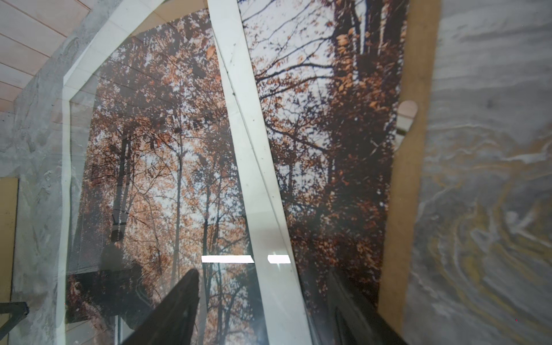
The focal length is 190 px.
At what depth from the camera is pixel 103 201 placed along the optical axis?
19.9cm

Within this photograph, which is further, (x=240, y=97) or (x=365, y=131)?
(x=240, y=97)

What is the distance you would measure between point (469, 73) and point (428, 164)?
38 mm

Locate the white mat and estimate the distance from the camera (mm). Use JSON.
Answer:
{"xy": [254, 179], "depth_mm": 120}

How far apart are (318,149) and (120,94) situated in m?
0.212

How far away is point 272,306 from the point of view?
0.108 meters

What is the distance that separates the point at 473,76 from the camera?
0.262ft

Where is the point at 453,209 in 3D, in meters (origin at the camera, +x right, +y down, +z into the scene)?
(0.079, 0.016, 0.079)

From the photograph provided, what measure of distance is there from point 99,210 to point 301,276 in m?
0.215

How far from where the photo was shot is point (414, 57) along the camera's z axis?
0.088 m

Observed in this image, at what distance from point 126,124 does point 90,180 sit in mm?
82

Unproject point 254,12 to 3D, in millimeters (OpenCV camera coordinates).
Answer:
(-5, -100, 131)

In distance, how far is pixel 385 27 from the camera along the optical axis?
0.093 meters

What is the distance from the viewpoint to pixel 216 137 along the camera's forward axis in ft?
0.451

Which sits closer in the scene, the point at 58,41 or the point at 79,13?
the point at 79,13

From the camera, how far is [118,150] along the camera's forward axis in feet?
0.636

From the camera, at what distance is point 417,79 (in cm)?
8.6

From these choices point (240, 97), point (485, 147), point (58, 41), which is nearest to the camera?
point (485, 147)
